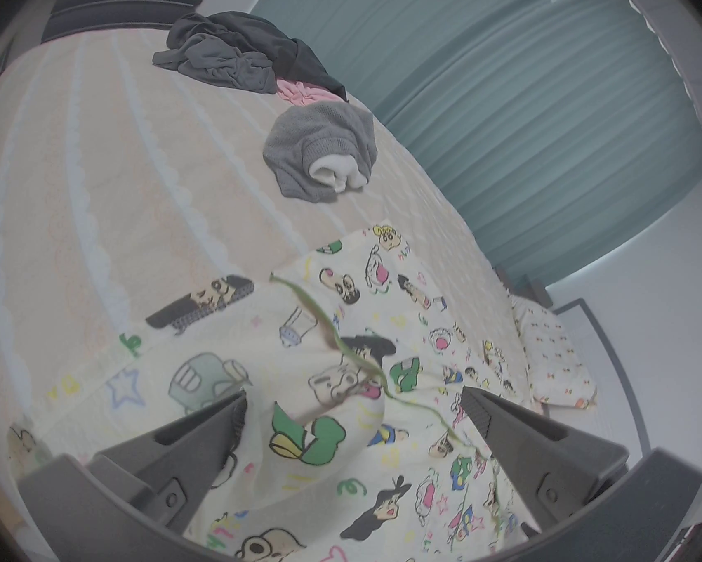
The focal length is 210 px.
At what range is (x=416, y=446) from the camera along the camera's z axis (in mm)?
158

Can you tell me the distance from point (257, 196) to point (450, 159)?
4.707 feet

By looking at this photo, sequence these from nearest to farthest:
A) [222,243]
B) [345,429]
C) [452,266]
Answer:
[345,429] < [222,243] < [452,266]

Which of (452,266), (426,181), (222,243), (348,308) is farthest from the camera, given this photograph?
(426,181)

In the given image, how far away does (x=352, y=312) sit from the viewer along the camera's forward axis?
20.1 cm

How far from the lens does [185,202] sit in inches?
5.61

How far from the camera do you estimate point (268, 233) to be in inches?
7.37

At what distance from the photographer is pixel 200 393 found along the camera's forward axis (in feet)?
0.306

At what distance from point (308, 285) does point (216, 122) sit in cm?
24.3

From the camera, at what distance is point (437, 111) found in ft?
3.497

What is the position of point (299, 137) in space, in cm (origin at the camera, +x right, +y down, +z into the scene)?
(-6.2, -16.8, 22.1)

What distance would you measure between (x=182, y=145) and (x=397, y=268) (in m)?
0.287

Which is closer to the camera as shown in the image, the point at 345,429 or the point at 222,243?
the point at 345,429

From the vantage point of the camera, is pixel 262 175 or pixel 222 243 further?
pixel 262 175

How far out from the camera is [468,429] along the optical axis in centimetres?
23.6

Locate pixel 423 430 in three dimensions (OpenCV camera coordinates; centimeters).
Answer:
(7.0, 14.6, 17.6)

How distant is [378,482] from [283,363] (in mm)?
107

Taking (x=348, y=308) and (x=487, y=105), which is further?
(x=487, y=105)

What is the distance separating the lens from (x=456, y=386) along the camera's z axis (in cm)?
24.2

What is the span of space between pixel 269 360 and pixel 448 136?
1.547 metres

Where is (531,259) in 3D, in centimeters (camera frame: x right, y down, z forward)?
(136.5, -17.0, 131.5)

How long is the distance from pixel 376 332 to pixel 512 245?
1.646m

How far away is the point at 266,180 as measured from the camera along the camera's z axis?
220 millimetres
